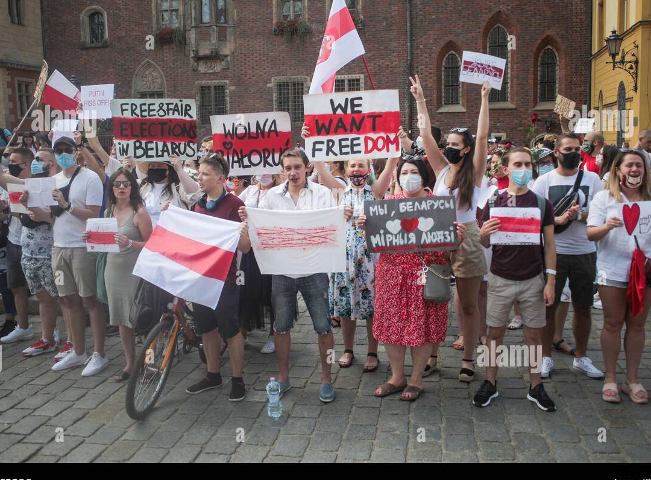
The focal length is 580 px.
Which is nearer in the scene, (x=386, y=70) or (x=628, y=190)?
(x=628, y=190)

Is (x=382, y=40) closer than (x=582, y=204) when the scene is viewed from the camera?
No

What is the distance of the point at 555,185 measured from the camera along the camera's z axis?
18.4 feet

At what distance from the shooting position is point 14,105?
2711 centimetres

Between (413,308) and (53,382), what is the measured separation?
3.57 meters

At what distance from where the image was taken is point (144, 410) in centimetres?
490

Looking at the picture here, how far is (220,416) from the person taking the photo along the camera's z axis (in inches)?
194

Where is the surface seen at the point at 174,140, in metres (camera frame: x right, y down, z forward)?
(-1.61, -1.06, 6.23)

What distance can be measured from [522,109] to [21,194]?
2185 cm

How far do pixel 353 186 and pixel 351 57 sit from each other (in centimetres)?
132

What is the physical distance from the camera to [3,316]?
26.4ft

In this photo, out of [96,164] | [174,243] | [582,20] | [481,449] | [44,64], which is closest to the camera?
[481,449]

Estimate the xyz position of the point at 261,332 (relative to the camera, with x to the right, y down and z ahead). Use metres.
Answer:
(-0.79, 1.15, 7.32)

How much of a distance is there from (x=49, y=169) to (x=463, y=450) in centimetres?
507

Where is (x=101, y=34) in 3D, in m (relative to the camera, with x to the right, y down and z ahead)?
(-10.77, -9.89, 27.97)

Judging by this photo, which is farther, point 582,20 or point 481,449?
point 582,20

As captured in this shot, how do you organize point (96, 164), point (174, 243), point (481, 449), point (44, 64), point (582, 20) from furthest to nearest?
point (582, 20) > point (44, 64) > point (96, 164) > point (174, 243) > point (481, 449)

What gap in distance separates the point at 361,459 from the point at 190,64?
25529 millimetres

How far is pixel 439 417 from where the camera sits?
15.6 ft

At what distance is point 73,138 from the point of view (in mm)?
7118

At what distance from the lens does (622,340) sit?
6.68m

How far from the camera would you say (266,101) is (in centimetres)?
2624

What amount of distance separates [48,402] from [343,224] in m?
3.10
